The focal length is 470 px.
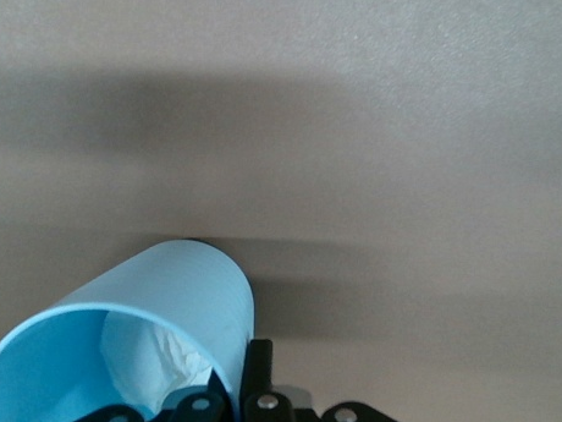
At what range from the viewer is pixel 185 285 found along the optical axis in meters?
0.15

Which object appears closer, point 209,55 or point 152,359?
point 209,55

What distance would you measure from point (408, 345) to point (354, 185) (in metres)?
0.08

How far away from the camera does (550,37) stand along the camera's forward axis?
0.17 m

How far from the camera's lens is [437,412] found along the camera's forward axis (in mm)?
220

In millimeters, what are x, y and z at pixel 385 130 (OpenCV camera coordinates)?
(41, -32, 184)

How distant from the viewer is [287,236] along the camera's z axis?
7.80 inches

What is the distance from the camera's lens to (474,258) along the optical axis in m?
0.20

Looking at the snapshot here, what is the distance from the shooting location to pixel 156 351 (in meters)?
0.20

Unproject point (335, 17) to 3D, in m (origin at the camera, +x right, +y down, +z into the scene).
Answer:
(0.020, -0.072, 0.172)

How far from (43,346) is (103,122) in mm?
86

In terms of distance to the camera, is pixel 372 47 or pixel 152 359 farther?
pixel 152 359

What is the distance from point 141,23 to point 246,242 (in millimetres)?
96

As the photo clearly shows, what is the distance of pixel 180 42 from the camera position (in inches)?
6.98

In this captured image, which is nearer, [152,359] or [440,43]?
[440,43]

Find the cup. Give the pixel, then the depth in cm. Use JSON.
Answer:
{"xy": [130, 360], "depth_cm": 19.7}

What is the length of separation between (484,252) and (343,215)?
6.0 centimetres

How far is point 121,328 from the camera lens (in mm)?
198
